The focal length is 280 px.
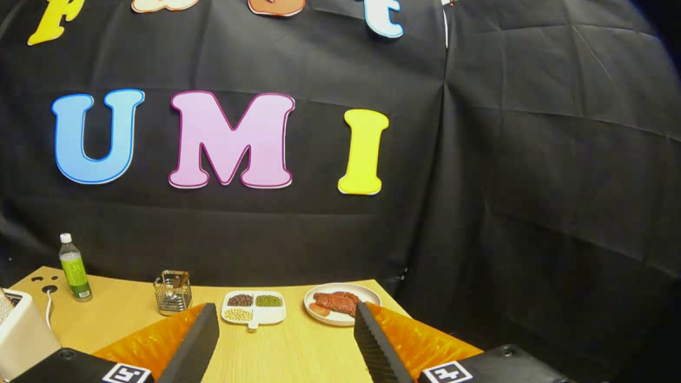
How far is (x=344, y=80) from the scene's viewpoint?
0.852 metres

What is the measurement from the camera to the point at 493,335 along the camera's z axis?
0.766 meters

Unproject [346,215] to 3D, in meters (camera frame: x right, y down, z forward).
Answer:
(0.019, 0.088, 0.902)

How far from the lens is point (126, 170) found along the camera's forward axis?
2.101ft

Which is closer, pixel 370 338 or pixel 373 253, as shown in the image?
pixel 370 338

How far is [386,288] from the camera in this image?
1.029 meters

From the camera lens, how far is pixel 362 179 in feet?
2.977

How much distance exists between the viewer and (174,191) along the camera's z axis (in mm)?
700

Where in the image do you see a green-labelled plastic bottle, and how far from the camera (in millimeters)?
[73,267], 445 millimeters

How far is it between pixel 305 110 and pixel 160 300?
71.5cm

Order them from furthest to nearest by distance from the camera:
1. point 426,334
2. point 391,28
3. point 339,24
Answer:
point 391,28 > point 339,24 > point 426,334

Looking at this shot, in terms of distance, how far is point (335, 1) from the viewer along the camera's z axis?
81.5 centimetres

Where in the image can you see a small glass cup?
[174,293]

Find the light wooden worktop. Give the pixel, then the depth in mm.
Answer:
(259, 363), 427 mm

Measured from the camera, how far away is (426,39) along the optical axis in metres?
0.981

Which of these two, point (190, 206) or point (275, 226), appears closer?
point (190, 206)

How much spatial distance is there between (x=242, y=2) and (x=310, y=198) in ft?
2.558

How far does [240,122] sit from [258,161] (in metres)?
0.142

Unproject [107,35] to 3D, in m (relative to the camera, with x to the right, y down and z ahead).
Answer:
(-0.702, -0.584, 0.531)

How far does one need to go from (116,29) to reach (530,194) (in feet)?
4.773
